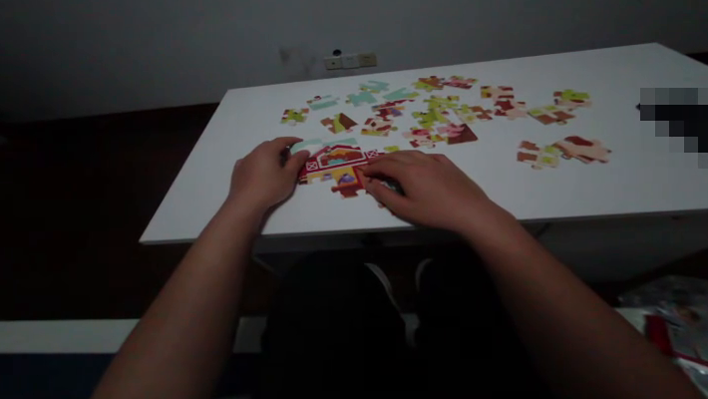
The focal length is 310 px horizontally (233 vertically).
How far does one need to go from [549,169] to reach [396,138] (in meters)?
0.207

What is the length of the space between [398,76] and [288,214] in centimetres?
42.2

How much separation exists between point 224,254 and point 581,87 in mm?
619

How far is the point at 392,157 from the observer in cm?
38.2

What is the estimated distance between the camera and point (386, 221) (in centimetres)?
38.7

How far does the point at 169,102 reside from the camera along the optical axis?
5.039 feet

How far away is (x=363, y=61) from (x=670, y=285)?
136.1 cm

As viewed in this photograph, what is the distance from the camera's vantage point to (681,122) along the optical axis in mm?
424

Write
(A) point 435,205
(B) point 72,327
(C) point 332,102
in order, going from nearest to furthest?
(A) point 435,205 → (C) point 332,102 → (B) point 72,327

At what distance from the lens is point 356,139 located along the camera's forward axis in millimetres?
473

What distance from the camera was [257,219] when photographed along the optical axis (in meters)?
0.377

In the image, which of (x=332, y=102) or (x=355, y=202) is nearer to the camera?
(x=355, y=202)

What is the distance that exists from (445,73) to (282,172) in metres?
0.422

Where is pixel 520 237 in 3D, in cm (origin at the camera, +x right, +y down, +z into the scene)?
(16.0, 4.5, 32.5)

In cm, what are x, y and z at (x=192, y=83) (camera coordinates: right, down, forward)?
(-83.0, -76.8, 141.1)

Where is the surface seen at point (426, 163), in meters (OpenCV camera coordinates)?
(0.087, -0.058, 0.371)

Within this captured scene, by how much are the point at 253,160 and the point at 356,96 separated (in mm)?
278

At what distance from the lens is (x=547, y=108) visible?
463mm

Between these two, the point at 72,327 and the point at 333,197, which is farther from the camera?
the point at 72,327

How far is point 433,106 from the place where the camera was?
1.639 feet

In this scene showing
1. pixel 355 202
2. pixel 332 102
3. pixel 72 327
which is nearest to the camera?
pixel 355 202

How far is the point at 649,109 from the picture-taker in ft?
1.426

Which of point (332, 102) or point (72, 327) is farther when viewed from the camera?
point (72, 327)
